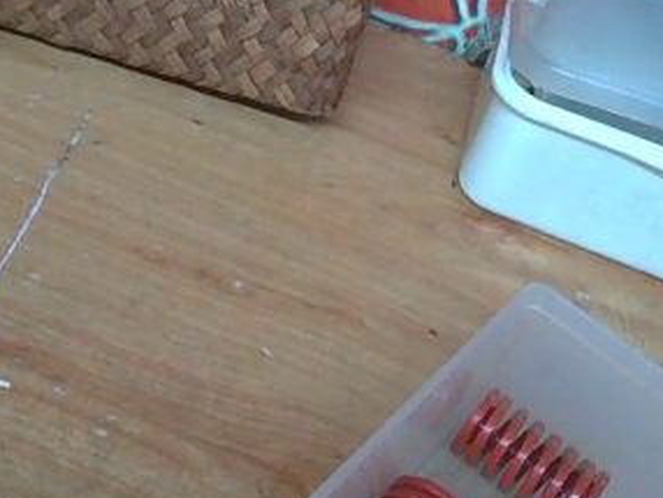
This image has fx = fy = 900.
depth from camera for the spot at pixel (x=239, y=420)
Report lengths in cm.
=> 33.2 centimetres
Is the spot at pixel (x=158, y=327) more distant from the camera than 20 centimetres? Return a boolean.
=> true
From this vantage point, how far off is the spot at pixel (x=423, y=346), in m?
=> 0.389 metres
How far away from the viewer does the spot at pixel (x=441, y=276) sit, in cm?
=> 42.4 centimetres
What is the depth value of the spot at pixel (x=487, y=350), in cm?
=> 31.3 centimetres
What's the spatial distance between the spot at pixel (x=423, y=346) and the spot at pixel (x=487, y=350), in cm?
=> 7.7 centimetres
